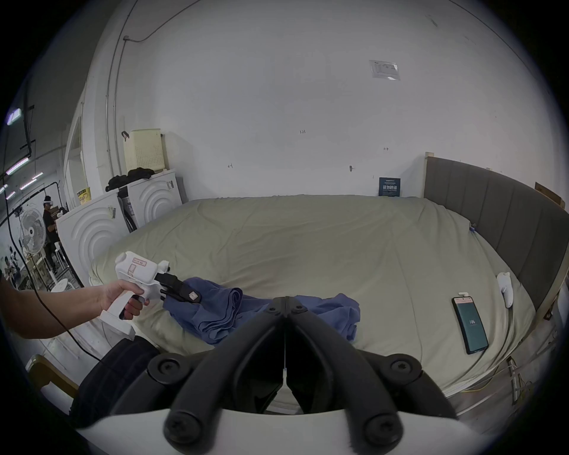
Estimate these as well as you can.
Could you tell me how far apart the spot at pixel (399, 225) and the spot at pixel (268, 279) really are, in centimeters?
58.0 centimeters
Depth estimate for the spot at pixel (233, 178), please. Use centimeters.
140.5 centimeters
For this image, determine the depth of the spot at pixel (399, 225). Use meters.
0.613 meters
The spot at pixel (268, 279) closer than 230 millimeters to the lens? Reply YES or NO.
NO
